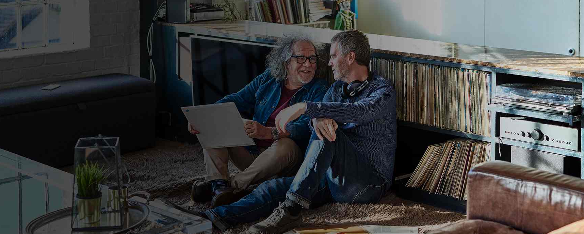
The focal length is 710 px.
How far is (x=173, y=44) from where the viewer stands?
4.71 m

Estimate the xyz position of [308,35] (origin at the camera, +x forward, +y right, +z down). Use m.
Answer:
(3.69, 0.09, -0.42)

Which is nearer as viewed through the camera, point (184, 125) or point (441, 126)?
point (441, 126)

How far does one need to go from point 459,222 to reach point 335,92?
1213mm

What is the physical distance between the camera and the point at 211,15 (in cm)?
479

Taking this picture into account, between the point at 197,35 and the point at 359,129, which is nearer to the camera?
the point at 359,129

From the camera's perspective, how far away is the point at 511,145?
3043 mm

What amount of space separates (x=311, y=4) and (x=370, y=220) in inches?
117

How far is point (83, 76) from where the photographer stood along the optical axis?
188 inches

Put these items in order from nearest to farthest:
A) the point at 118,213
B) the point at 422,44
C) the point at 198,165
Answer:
the point at 118,213
the point at 422,44
the point at 198,165

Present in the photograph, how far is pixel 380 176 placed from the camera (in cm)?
335

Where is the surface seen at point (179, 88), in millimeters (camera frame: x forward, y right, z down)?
(4768, -760, -190)

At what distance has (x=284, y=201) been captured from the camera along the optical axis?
10.4 feet

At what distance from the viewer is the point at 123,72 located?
16.4 ft

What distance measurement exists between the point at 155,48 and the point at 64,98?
905mm

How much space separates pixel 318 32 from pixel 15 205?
198cm

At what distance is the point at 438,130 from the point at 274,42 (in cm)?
109

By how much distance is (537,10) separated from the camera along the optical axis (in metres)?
4.90

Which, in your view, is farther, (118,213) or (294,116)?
(294,116)

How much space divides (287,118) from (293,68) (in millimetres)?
465

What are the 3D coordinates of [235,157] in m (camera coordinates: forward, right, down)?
(3.61, -0.29, 0.21)

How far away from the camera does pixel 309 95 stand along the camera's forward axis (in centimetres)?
354

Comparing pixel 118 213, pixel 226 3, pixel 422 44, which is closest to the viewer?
pixel 118 213
